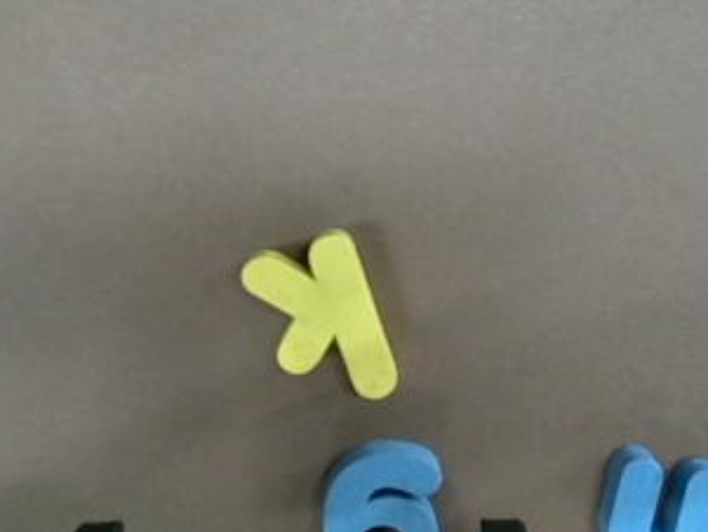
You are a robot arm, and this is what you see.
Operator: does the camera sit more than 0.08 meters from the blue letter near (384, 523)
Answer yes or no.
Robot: yes
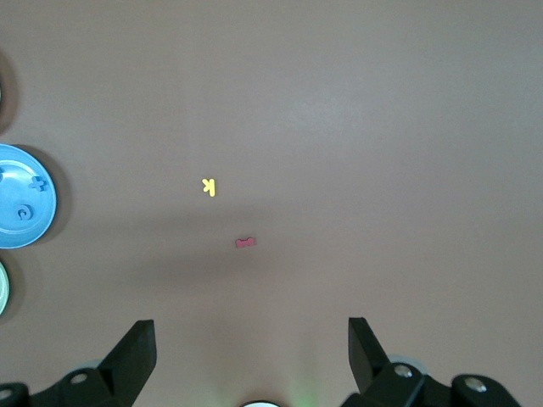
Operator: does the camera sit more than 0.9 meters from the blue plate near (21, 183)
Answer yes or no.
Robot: no
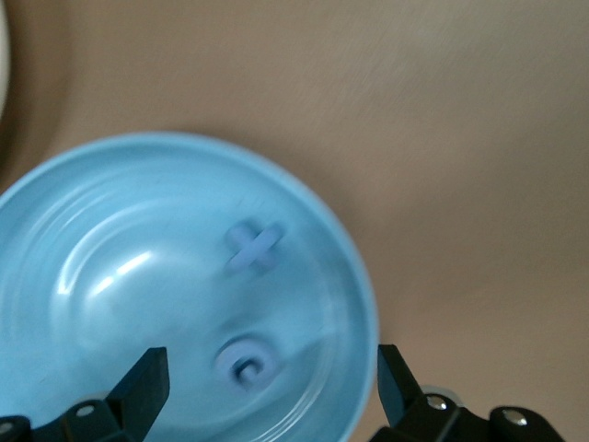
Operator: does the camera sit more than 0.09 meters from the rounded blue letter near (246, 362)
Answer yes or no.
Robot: yes
